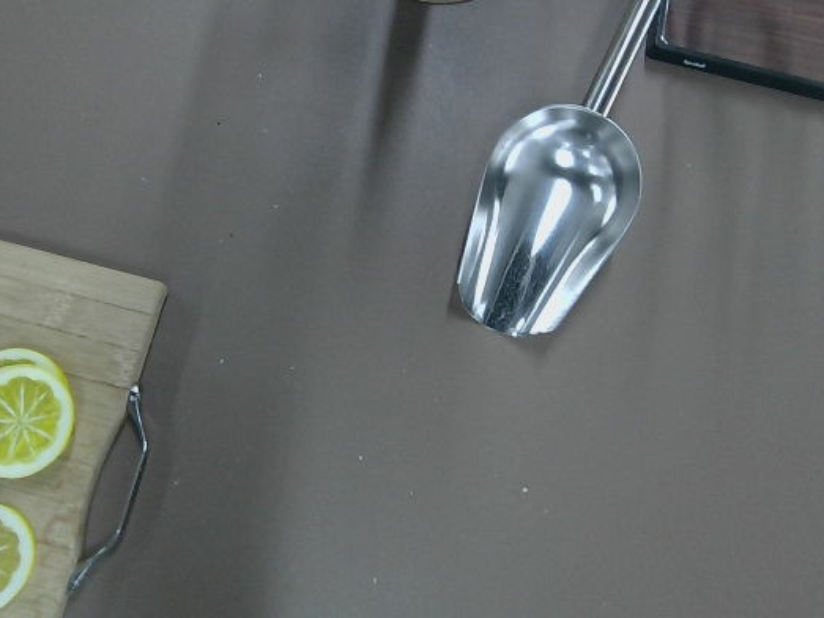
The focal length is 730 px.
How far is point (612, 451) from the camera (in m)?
0.458
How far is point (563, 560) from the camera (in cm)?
44.0
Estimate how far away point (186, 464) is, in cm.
43.1
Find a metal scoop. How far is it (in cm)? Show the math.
Location: (558, 196)
Opposite edges: (510, 127), (640, 191)
Size in the image = √((640 - 510)² + (191 - 127)²) = 145 px
Physical size ≈ 9.0 cm
Depth = focal length × physical size / size in the image = 730 × 9.0 / 145 = 45.3 cm
